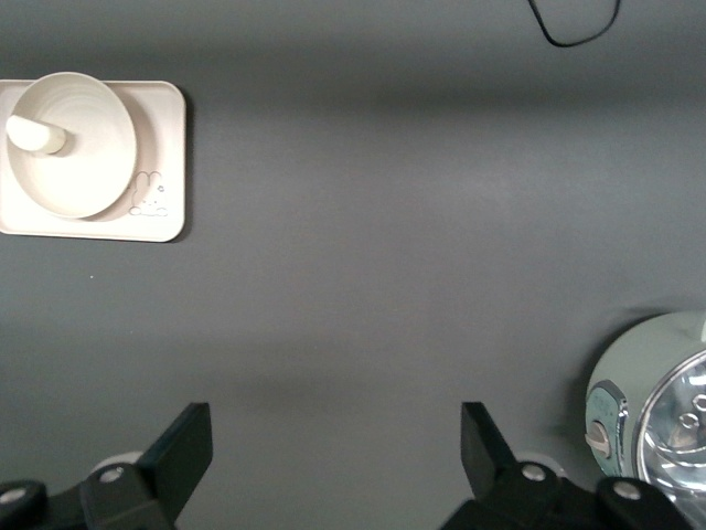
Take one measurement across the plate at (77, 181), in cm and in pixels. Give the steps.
Physical size: about 19.8 cm
Edges: (71, 73), (71, 216)
Apparent size = 216 - 73 = 143 px
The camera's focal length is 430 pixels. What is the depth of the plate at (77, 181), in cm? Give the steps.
Depth = focal length * physical size / apparent size = 430 * 19.8 / 143 = 59.5 cm
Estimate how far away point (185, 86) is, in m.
0.593
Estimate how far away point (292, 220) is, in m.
0.592
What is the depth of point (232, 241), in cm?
60.5
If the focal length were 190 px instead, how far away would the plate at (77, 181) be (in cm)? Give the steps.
Depth = focal length * physical size / apparent size = 190 * 19.8 / 143 = 26.3 cm
